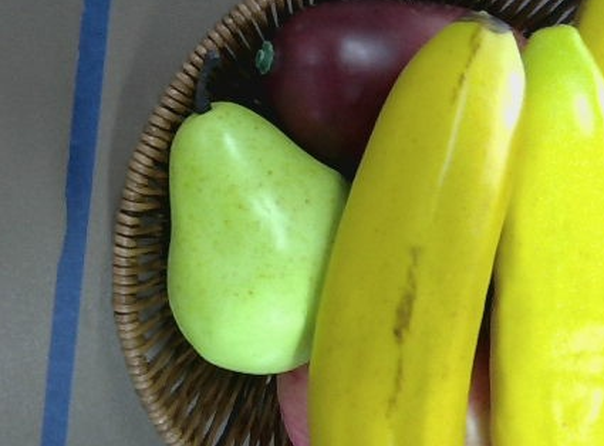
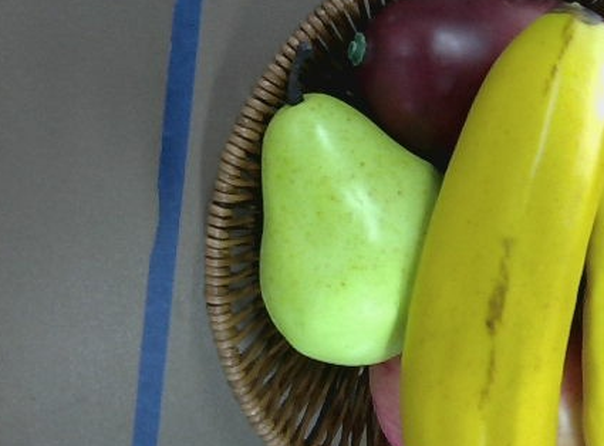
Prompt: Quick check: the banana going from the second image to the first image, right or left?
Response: Left

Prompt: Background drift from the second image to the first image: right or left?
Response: Left

